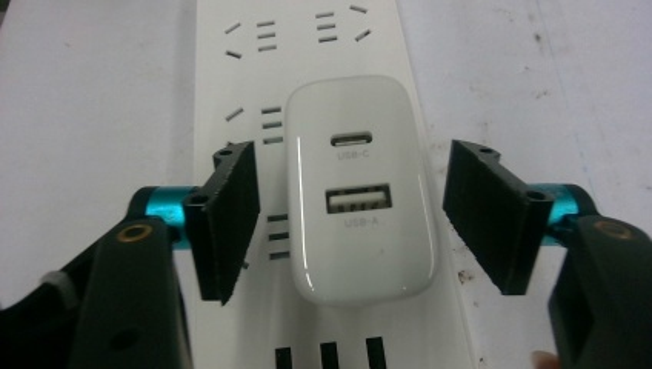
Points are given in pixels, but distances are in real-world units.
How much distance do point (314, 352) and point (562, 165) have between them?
0.13 meters

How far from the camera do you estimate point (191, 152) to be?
15.7 centimetres

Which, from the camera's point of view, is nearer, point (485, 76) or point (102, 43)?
point (485, 76)

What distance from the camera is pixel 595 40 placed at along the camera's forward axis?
0.521 feet

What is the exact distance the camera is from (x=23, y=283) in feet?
0.47

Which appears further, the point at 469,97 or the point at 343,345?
the point at 469,97

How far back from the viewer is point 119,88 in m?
0.17

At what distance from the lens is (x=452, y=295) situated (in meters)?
0.10

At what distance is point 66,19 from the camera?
0.19 m

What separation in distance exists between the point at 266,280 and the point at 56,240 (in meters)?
0.11

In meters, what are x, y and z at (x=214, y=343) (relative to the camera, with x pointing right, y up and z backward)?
(-0.034, -0.049, -0.102)

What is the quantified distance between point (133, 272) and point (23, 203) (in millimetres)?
144

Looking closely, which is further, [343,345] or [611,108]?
[611,108]

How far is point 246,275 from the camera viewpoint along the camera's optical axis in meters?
0.11

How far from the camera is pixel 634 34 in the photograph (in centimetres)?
15.8

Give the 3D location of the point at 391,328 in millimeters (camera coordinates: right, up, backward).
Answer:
(20, -43, -99)

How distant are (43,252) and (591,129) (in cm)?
24.8

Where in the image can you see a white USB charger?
(357, 191)
